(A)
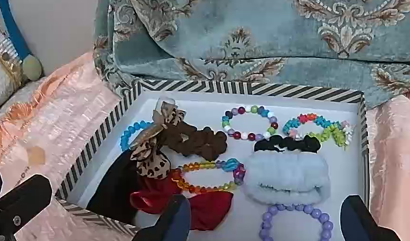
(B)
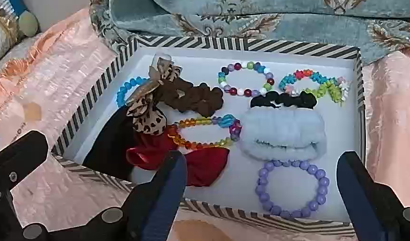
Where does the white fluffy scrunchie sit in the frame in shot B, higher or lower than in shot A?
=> Higher.
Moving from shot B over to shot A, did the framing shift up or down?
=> Up.
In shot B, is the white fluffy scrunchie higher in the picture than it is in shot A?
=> Yes.
